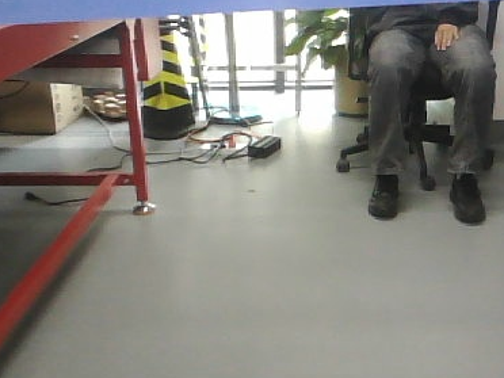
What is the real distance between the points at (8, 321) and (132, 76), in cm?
107.9
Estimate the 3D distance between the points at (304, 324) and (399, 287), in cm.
34.2
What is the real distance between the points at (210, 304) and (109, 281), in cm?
32.8
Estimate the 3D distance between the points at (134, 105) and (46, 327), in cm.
91.6
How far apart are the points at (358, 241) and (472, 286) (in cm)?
43.6
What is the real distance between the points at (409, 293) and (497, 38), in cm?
153.3
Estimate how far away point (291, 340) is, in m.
1.687
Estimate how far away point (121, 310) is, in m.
1.793
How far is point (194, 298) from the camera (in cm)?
189.4
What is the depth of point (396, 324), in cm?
173.5
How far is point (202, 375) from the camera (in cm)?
155.5
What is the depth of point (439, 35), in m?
2.432
